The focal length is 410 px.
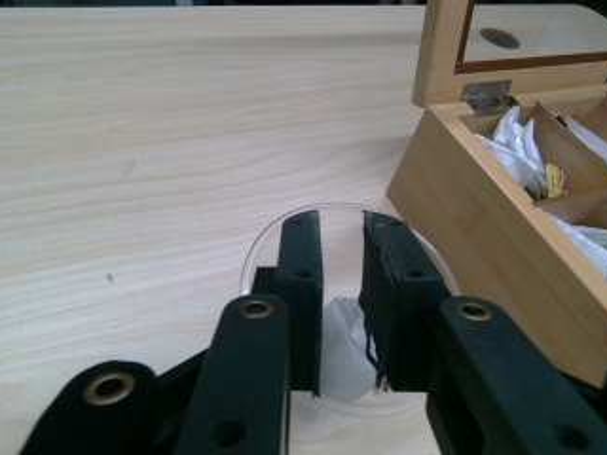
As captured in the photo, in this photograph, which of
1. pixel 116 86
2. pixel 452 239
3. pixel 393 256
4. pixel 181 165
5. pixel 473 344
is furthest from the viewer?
pixel 116 86

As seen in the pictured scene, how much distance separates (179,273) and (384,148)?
0.185 metres

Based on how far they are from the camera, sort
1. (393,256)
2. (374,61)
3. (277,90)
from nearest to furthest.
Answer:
(393,256), (277,90), (374,61)

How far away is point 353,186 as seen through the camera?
291 mm

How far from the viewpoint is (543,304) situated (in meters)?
0.190

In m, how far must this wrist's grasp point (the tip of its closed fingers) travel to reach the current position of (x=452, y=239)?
0.146

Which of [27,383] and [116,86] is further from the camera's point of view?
[116,86]

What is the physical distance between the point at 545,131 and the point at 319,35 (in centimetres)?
26.0

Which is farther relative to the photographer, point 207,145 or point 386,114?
point 386,114

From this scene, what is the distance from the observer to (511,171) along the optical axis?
0.215 metres

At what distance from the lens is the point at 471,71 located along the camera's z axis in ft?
0.782

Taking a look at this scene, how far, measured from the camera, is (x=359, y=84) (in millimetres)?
378

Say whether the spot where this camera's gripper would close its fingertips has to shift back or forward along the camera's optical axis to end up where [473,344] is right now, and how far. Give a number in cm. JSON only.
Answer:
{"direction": "back", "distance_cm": 5.1}

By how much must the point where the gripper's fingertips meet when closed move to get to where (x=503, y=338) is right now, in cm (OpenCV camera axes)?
(2.0, 1.0, -5.1)

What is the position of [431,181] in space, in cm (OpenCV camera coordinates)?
(7.7, -2.8, 24.5)

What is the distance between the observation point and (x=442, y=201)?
24.0 centimetres

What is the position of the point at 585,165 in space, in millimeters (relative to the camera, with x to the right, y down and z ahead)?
(165, -36, 237)

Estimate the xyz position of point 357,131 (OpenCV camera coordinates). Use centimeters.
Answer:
(4.4, -7.7, 33.2)

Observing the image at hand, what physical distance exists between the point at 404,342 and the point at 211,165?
228mm

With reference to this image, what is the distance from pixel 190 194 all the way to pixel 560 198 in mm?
209

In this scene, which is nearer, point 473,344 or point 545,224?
point 473,344

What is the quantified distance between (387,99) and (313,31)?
0.126 metres

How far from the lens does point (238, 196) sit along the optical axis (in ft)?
0.881

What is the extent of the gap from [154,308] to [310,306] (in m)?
0.158

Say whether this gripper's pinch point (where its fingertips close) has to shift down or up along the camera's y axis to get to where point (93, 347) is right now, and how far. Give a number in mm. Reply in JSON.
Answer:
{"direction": "down", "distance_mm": 50}

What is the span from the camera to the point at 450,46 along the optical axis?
0.736 feet

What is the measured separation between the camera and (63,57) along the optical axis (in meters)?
0.333
